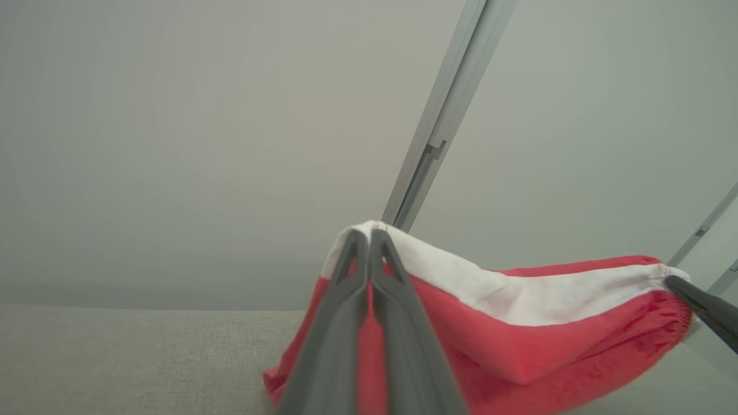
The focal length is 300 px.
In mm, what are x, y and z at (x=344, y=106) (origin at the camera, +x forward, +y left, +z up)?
(406, 34, 138)

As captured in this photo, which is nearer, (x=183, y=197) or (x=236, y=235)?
(x=183, y=197)

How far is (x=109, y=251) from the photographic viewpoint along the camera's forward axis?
412 millimetres

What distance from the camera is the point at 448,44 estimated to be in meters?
0.41

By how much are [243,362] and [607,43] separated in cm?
67.2

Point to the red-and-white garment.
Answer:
[532, 325]

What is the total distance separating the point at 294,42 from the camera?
34.7 cm

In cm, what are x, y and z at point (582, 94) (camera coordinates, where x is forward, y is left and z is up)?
(50.6, -37.6, 19.9)

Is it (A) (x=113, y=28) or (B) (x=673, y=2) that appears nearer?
(A) (x=113, y=28)

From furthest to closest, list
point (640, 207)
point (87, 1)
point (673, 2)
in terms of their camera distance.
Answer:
1. point (640, 207)
2. point (673, 2)
3. point (87, 1)

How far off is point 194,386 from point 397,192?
37.5 centimetres

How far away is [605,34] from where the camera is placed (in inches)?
17.98

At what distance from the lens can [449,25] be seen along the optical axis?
39.1 centimetres

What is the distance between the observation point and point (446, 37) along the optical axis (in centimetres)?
39.9

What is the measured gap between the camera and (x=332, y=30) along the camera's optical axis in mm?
353

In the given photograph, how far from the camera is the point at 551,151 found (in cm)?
55.4

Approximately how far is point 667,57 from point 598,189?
27.5 centimetres
